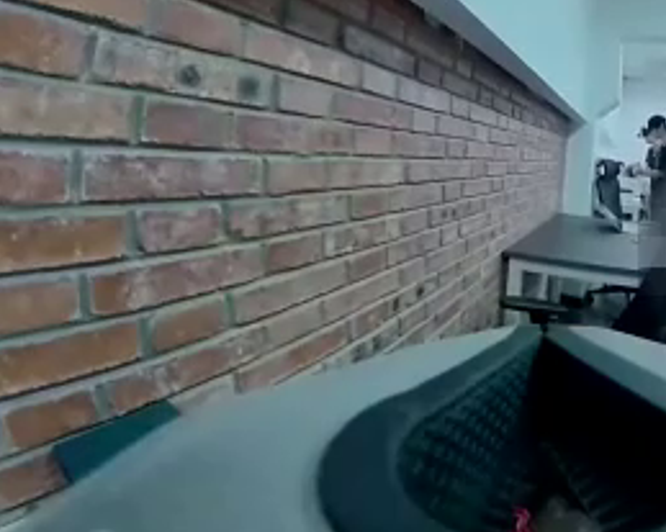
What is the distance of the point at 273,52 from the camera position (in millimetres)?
517

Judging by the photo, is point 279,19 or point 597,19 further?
point 597,19

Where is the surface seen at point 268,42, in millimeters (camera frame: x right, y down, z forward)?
(-108, -288, 506)

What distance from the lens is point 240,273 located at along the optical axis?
0.59 metres

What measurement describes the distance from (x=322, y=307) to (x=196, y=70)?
426mm

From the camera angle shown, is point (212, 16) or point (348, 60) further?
point (348, 60)

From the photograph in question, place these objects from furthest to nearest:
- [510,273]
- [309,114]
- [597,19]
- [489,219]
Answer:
[597,19], [510,273], [489,219], [309,114]

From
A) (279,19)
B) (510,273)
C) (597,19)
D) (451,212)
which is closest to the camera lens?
(279,19)

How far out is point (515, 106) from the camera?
1.29 metres

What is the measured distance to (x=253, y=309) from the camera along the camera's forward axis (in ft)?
2.03

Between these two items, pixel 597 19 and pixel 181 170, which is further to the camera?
pixel 597 19

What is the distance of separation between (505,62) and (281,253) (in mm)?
839

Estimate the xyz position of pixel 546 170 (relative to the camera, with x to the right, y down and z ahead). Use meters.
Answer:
(1.131, -0.488, 1.866)

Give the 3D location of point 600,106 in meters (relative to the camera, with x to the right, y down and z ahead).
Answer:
(1.748, -1.040, 2.037)

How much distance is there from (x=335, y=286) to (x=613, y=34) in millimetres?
2645

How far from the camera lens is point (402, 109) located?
2.515 ft

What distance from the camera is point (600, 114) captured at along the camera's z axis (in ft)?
6.75

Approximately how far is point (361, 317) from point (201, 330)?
0.34 meters

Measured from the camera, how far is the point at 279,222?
61.6 centimetres

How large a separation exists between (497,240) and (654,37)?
2.04 metres

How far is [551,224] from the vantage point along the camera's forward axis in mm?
1907

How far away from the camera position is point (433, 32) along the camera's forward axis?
30.29 inches

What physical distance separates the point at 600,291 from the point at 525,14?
8.179 feet
